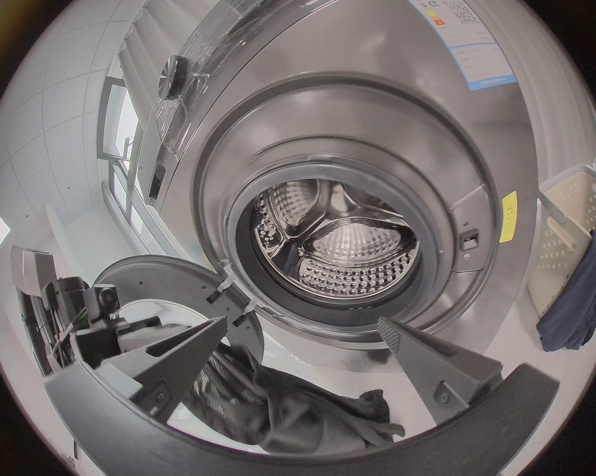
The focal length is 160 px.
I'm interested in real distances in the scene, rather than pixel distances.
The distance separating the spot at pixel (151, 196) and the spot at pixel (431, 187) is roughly 0.461 metres.
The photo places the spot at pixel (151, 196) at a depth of 0.266 metres.
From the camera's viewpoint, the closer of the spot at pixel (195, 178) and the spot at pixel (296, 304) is the spot at pixel (195, 178).
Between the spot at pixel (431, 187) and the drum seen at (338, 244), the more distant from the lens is the drum seen at (338, 244).
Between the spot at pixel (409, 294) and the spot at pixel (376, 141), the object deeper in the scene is the spot at pixel (409, 294).
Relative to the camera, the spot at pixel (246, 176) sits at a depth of 0.178 metres.
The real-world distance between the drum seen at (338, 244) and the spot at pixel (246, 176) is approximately 0.424 metres.
